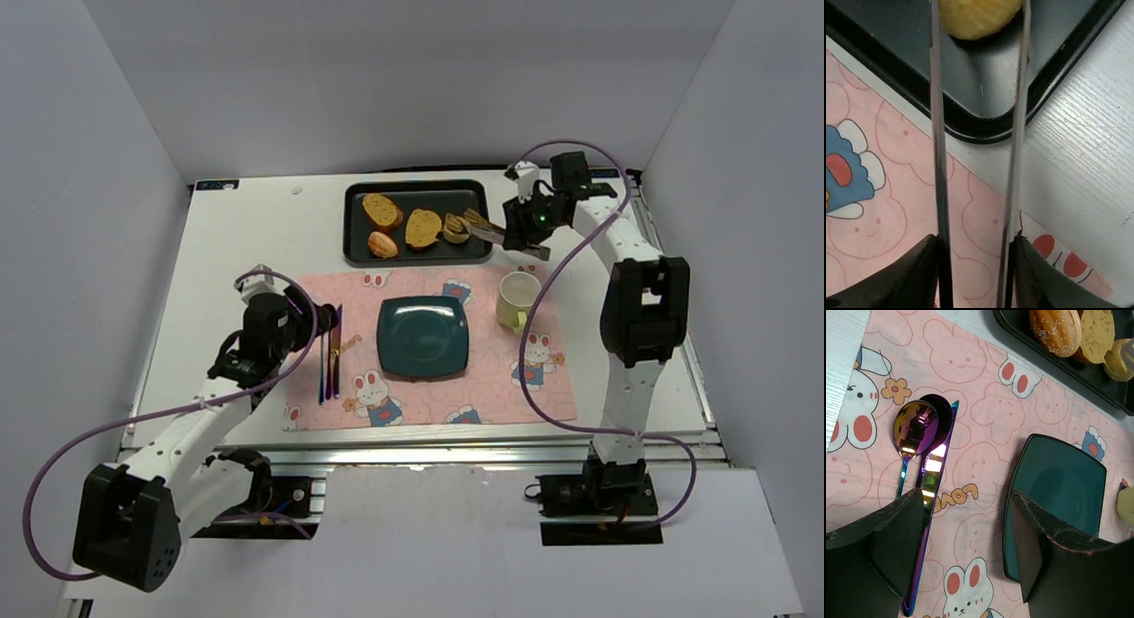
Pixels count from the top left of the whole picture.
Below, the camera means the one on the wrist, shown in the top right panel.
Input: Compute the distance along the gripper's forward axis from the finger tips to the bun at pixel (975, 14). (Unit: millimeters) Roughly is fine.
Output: 124
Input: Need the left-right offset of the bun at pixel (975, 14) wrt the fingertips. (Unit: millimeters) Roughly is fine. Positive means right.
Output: -3
